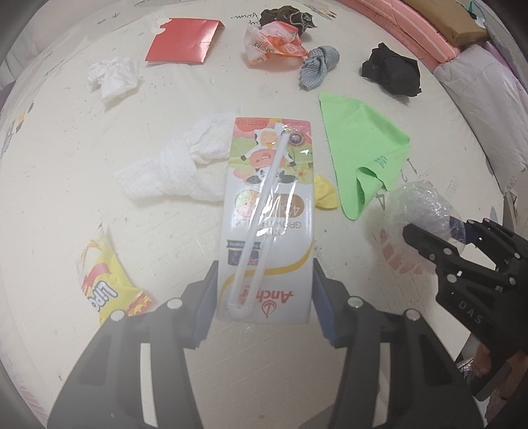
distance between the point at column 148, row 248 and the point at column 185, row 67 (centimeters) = 22.6
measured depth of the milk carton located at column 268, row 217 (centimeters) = 10.3
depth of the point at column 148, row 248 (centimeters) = 14.7
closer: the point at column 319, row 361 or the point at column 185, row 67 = point at column 319, row 361
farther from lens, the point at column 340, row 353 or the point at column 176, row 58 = point at column 176, row 58
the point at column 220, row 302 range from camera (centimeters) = 9.6
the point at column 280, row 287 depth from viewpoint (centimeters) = 9.7
